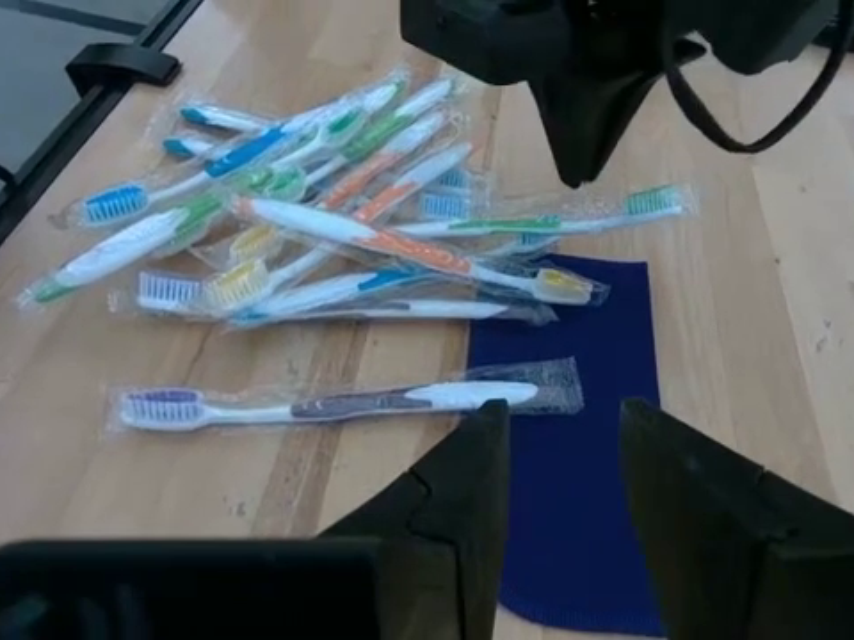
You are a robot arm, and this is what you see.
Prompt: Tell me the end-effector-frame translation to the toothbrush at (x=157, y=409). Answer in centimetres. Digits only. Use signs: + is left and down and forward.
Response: 15.5, 6.2, 11.4

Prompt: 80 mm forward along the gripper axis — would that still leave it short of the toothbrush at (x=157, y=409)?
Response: yep

